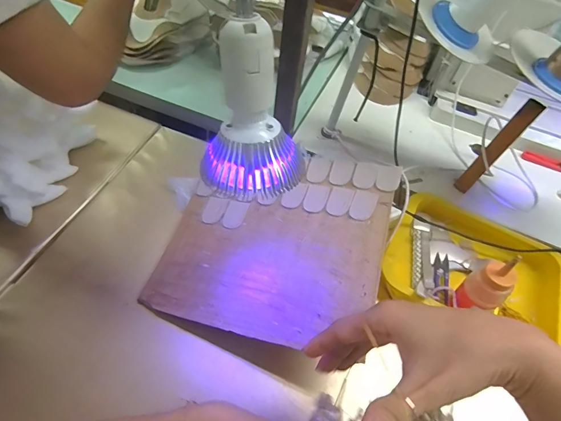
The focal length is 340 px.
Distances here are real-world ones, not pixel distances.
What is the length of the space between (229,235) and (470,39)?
0.408 metres

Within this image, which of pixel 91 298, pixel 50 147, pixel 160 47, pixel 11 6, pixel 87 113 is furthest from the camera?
pixel 160 47

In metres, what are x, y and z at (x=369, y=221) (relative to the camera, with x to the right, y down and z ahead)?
(0.120, 0.015, 0.456)

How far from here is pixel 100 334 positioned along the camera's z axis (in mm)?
430

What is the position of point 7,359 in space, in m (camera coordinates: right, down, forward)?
(-0.325, 0.178, 0.403)

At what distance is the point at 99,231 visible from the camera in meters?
0.520

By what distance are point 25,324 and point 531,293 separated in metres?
0.707

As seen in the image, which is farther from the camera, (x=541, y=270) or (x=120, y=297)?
(x=541, y=270)

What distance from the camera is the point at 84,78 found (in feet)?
1.416

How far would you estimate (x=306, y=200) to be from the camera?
495 mm

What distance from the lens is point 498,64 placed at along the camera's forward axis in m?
0.416

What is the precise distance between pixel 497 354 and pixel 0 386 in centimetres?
49.7

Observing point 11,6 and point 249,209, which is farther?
point 249,209

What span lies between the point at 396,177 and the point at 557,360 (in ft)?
1.047

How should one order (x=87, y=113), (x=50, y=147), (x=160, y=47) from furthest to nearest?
(x=160, y=47) > (x=87, y=113) > (x=50, y=147)

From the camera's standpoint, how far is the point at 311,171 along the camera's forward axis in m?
0.522

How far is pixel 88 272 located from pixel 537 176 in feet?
2.544

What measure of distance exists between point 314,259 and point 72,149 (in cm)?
45.0

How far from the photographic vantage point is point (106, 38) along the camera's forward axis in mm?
454

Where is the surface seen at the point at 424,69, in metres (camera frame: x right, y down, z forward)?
(0.314, -0.307, 0.738)

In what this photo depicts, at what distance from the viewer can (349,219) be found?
466 millimetres

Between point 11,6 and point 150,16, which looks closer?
point 11,6

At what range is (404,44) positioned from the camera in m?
0.673
